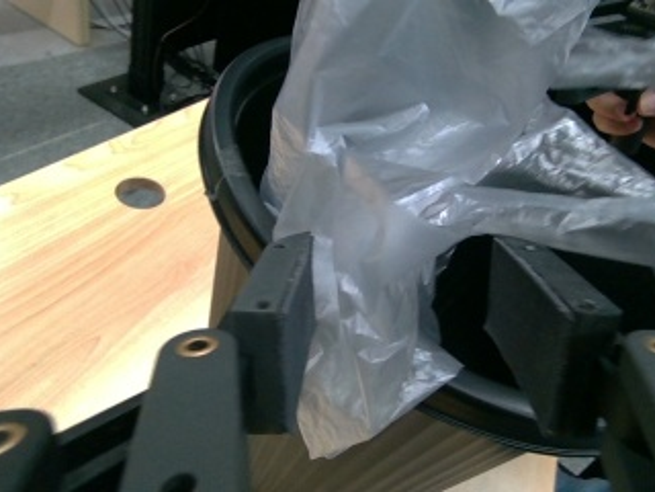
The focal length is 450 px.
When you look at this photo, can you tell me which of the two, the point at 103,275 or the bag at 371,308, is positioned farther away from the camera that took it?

The point at 103,275

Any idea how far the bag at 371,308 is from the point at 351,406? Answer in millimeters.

26 millimeters

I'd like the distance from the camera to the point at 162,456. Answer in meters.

0.049 meters

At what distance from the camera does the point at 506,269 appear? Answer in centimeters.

9.2 centimeters

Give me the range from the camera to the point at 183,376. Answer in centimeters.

6.2 centimeters

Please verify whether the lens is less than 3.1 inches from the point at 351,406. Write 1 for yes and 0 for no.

0

